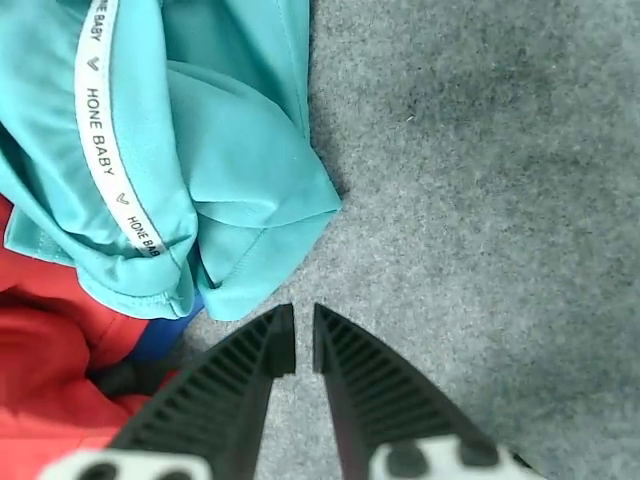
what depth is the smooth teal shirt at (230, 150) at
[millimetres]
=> 172
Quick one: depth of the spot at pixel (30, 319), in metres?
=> 0.192
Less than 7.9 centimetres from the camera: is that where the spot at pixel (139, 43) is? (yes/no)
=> No.
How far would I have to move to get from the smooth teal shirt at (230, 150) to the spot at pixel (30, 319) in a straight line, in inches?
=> 4.5
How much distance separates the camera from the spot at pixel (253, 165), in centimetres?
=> 18.0
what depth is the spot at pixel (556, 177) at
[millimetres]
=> 224
